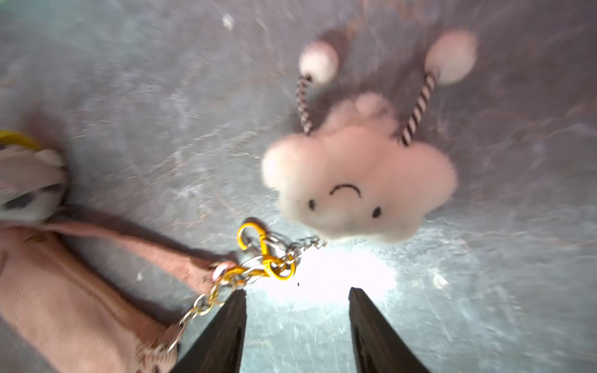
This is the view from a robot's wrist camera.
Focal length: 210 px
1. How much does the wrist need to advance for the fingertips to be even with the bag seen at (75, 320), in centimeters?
8.5 centimeters
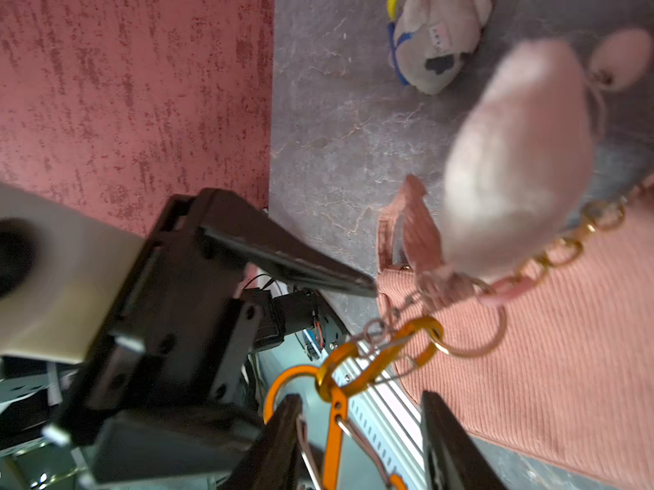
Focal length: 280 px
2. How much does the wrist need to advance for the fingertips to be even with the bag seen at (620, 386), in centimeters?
4.9 centimeters
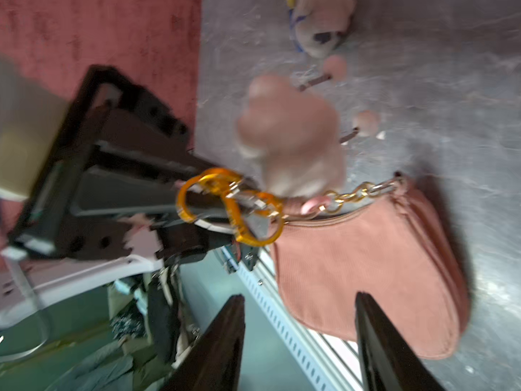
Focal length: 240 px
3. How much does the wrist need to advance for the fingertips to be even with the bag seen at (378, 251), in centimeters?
13.1 centimeters
